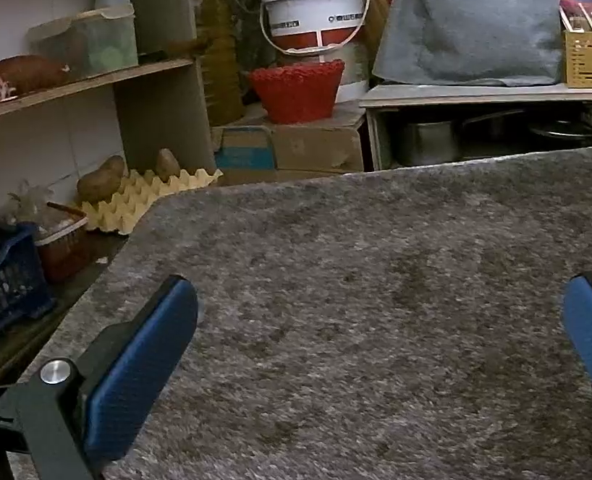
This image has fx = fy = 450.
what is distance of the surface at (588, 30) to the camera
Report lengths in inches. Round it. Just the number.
30
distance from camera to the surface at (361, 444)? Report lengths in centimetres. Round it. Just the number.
24
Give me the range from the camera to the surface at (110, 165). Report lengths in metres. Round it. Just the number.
0.96
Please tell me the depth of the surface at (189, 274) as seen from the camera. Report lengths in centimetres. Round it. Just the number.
47
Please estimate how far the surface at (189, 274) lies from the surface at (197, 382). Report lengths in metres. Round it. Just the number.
0.17
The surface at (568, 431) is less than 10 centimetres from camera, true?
no
